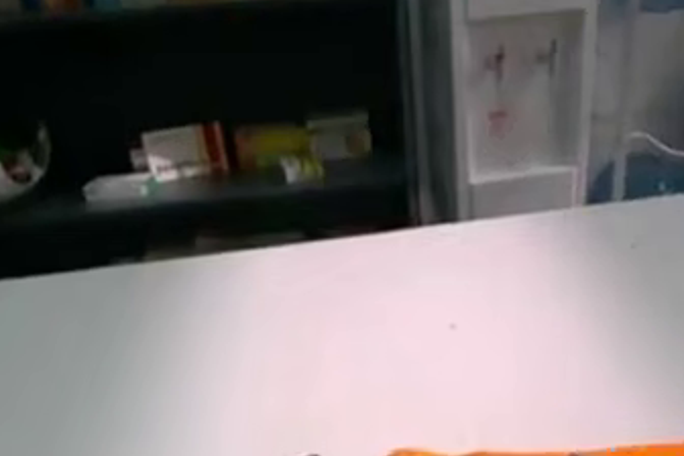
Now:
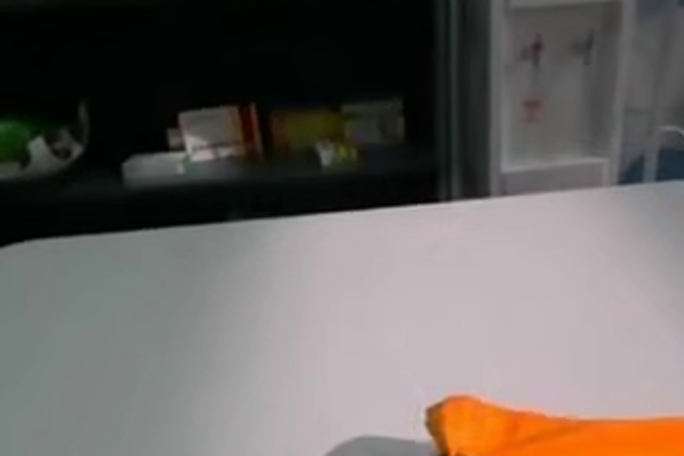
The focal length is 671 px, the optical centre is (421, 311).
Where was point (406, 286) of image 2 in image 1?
[334, 327]
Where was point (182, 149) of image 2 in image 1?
[146, 170]
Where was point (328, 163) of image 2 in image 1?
[294, 180]
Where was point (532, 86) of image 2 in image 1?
[497, 96]
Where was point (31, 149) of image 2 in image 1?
out of view
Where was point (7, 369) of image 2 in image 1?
out of view
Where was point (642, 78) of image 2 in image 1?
[609, 84]
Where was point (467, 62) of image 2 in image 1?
[431, 74]
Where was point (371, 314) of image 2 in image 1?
[294, 360]
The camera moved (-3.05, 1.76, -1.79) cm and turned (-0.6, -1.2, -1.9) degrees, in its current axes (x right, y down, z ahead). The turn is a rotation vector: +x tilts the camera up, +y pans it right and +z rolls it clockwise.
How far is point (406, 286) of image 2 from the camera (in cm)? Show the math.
In image 1: (334, 327)
Lens distortion: small
Corrected for the turn = (334, 327) rotated by (0.6, 1.2, 1.9) degrees = (348, 317)
Shift in x = 348 − 406 = -58 px
Pixels from centre = 348 − 421 = -73 px
Depth = (focal length × move right − pixels from centre × move ahead) / shift = (671 × (-3.05) − (-73) × (-1.79)) / (-58) = (-2046.55 − 130.67) / (-58) = -2177.22 / (-58) = 37.5 cm
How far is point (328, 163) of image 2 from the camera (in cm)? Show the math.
In image 1: (294, 180)
Lens distortion: small
Corrected for the turn = (294, 180) rotated by (0.6, 1.2, 1.9) degrees = (313, 169)
Shift in x = 313 − 328 = -15 px
Pixels from centre = 313 − 421 = -108 px
Depth = (focal length × move right − pixels from centre × move ahead) / shift = (671 × (-3.05) − (-108) × (-1.79)) / (-15) = (-2046.55 − 193.32) / (-15) = -2239.87 / (-15) = 149.3 cm
